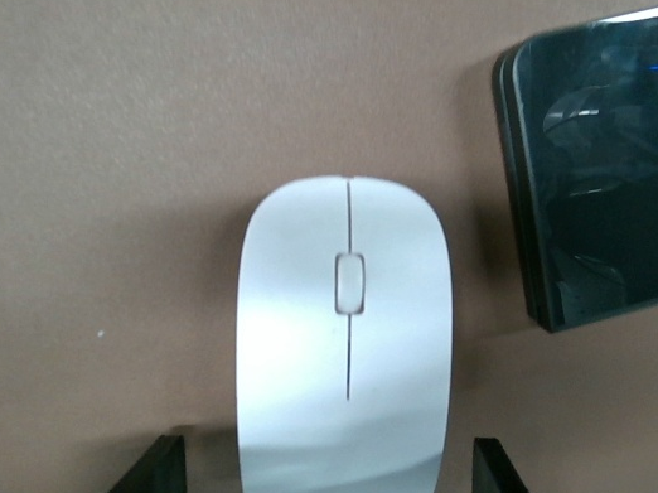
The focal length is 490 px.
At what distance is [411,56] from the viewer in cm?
13.9

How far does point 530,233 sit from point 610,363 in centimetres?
6.2

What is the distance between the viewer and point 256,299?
13.1 cm

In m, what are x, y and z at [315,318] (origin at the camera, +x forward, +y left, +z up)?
(0.131, 0.003, -0.019)

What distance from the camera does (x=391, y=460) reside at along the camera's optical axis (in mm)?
141

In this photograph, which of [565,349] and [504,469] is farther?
[565,349]

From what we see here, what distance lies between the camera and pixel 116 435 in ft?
0.499

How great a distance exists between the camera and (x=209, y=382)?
5.96 inches

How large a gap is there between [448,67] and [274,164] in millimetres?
57

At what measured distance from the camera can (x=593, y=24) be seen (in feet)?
0.420

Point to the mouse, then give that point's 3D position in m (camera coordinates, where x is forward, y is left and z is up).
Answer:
(342, 353), at (0.132, -0.004, -0.029)

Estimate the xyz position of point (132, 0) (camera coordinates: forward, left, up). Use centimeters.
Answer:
(13.2, 5.1, 6.4)

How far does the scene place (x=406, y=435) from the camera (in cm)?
14.0

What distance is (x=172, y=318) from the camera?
14.7cm

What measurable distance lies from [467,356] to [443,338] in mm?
26

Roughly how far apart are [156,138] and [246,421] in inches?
3.24
